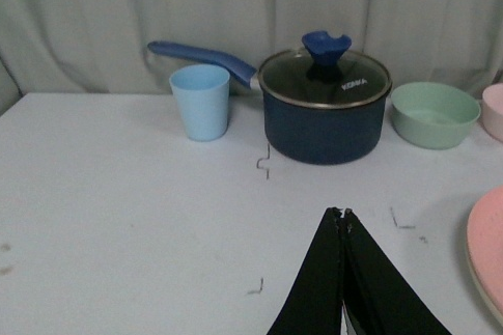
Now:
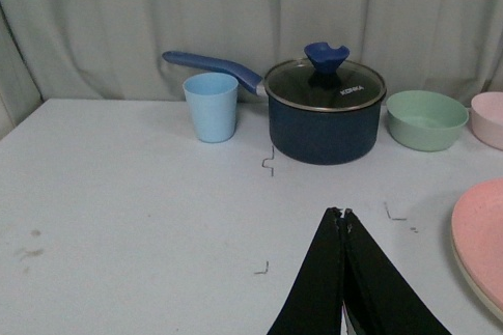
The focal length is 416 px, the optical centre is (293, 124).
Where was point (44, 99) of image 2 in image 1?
[22, 93]
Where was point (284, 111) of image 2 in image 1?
[280, 107]
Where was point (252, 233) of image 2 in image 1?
[245, 245]
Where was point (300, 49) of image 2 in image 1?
[297, 38]
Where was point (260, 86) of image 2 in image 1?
[254, 79]
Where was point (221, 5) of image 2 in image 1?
out of view
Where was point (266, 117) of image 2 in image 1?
[260, 112]
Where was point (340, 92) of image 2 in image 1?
[342, 87]
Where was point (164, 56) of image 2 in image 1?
[150, 47]
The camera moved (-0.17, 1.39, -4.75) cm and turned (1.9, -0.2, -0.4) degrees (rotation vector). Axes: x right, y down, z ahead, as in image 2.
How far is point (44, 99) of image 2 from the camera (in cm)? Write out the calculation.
In image 1: (22, 93)
Lens distortion: small
With the camera's turn undone = (22, 93) rotated by (-1.9, 0.2, 0.4) degrees = (25, 105)
Shift in x = 25 - 44 = -19 px
Pixels from centre = 25 - 293 = -268 px
Depth = (focal length × move right - pixels from centre × move ahead) / shift = (416 × (-0.17) - (-268) × (-4.75)) / (-19) = (-70.72 - 1273) / (-19) = -1343.72 / (-19) = 70.7 cm
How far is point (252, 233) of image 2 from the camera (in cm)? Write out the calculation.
In image 1: (245, 245)
Lens distortion: small
With the camera's turn undone = (245, 245) rotated by (-1.9, 0.2, 0.4) degrees = (245, 260)
Shift in y = 260 - 233 = 27 px
Pixels from centre = 260 - 124 = 136 px
Depth = (focal length × move down - pixels from centre × move ahead) / shift = (416 × 1.39 - 136 × (-4.75)) / 27 = (578.24 - (-646)) / 27 = 1224.24 / 27 = 45.3 cm
